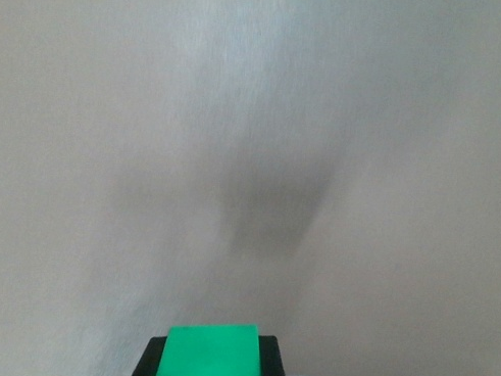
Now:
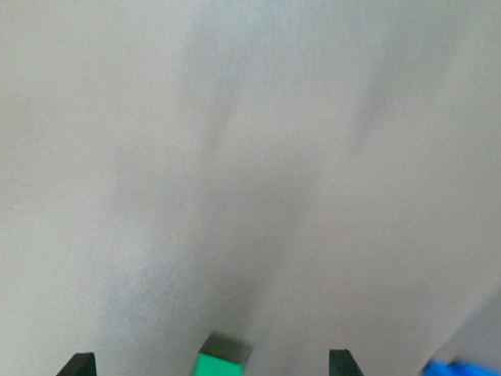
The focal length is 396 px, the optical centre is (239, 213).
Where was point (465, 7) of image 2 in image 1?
[400, 177]
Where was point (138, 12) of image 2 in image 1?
[47, 179]
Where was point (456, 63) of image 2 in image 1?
[393, 232]
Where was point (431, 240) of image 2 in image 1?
out of view
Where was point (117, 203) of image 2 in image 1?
[27, 370]
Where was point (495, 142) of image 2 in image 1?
[441, 312]
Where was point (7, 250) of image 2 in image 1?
out of view
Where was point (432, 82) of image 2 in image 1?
[368, 251]
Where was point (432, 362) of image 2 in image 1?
out of view
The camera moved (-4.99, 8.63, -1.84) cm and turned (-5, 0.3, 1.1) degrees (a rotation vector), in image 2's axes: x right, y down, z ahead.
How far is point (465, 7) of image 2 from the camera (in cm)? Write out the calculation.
Same point in image 1: (400, 177)
Lens distortion: small
Without the rotation = (400, 177) rotated by (5, -0.3, -1.1) degrees = (398, 139)
Shift in y = 139 - 7 = 132 px
Pixels from centre = 139 - 213 = -74 px
Depth = (focal length * move down - pixels from centre * move ahead) / shift = (396 * 8.63 - (-74) * (-1.84)) / 132 = (3417.48 - 136.16) / 132 = 3281.32 / 132 = 24.9 cm
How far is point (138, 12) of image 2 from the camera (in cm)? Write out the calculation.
Same point in image 1: (47, 179)
Lens distortion: small
Without the rotation = (47, 179) rotated by (5, -0.3, -1.1) degrees = (41, 147)
Shift in y = 147 - 12 = 135 px
Pixels from centre = 147 - 213 = -66 px
Depth = (focal length * move down - pixels from centre * move ahead) / shift = (396 * 8.63 - (-66) * (-1.84)) / 135 = (3417.48 - 121.44) / 135 = 3296.04 / 135 = 24.4 cm
